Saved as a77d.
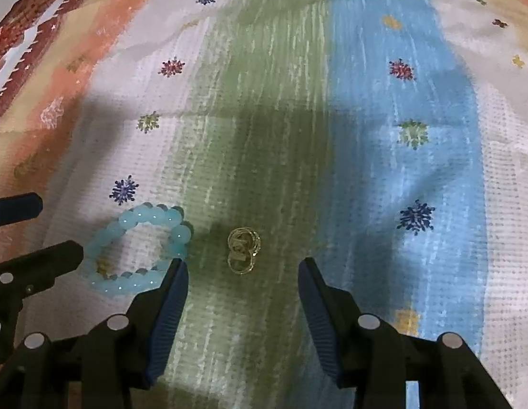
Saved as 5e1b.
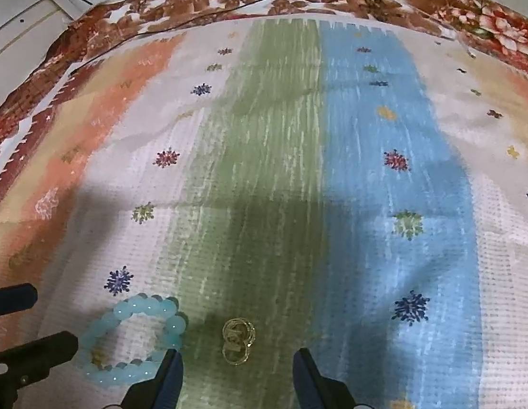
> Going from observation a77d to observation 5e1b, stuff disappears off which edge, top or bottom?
Bottom
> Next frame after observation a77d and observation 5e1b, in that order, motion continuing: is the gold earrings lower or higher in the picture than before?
Lower
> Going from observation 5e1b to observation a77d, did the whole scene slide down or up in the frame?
Up
